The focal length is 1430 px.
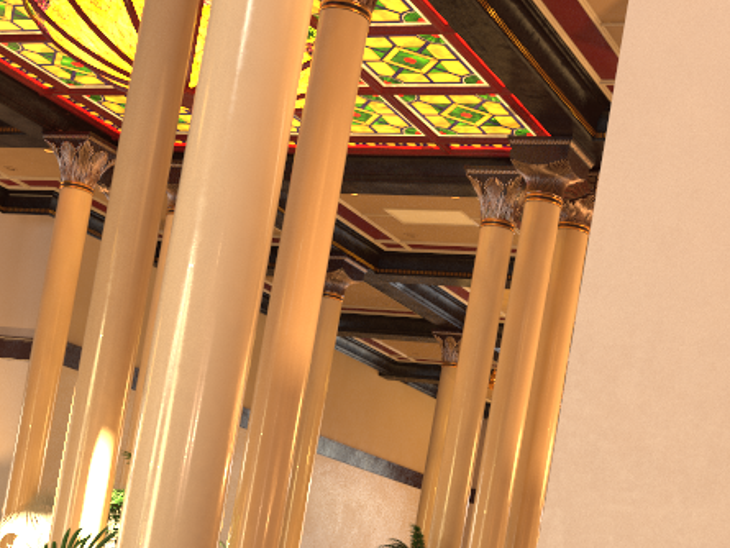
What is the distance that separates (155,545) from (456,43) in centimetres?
862

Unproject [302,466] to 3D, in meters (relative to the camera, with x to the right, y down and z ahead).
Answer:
(-0.84, 2.57, 19.33)

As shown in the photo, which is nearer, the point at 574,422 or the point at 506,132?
the point at 574,422

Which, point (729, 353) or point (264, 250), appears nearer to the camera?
point (729, 353)

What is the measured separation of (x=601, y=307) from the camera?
295cm

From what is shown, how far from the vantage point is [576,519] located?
2835mm

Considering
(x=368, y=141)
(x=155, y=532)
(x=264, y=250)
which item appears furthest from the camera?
(x=368, y=141)

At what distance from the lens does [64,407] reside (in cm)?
2095

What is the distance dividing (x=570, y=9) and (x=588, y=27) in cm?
32

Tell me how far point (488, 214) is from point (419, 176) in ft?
4.23

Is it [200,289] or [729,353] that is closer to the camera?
[729,353]

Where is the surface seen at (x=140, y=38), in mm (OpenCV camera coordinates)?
(-1492, -1497, 10245)

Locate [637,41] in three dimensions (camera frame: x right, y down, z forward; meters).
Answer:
(0.56, -0.47, 3.08)

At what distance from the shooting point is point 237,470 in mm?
24696

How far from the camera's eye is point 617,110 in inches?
120

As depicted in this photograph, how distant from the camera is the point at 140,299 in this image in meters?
9.87

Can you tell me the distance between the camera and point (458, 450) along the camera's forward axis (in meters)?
14.5

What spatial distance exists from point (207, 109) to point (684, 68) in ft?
8.55

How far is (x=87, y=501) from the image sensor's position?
9.48 metres

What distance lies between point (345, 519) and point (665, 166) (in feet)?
83.6

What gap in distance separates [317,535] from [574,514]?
24656 millimetres

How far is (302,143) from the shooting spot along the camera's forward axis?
10432 millimetres

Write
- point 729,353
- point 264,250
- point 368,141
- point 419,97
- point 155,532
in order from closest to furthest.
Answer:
point 729,353, point 155,532, point 264,250, point 419,97, point 368,141
